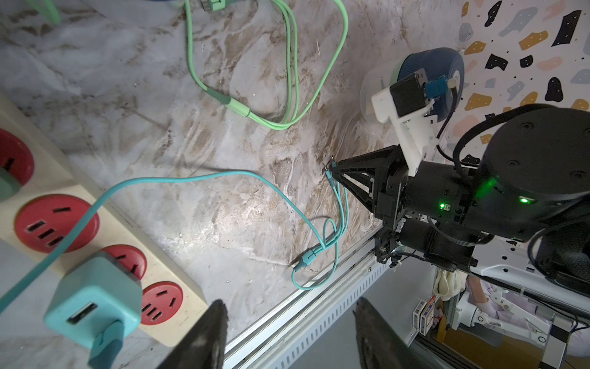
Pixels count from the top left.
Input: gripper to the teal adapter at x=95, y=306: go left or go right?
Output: Going by the photo, left.
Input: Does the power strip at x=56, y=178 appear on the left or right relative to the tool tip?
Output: Going by the photo, left.
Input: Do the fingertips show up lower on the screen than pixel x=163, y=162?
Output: Yes.
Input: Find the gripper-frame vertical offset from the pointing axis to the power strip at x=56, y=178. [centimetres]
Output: You need 3.8 cm up.
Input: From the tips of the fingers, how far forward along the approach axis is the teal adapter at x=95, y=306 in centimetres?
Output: Roughly 1.3 cm ahead of the tips.
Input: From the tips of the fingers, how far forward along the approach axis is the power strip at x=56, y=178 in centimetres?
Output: Close to 5.5 cm.
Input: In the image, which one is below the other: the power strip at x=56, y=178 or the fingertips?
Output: The fingertips appear below the power strip at x=56, y=178 in the image.
